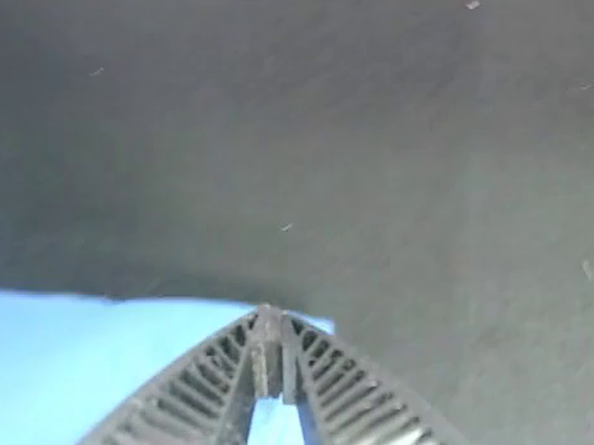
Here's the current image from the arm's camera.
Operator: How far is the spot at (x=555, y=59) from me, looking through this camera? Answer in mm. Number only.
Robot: 228
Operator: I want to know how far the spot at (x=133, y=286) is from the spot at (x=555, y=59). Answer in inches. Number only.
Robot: 7.3
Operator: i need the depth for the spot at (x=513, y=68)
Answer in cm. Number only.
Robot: 22.7
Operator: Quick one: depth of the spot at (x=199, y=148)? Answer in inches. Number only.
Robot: 8.6
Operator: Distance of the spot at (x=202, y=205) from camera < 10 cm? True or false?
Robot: False
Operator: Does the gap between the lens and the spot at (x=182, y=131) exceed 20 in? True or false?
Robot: False
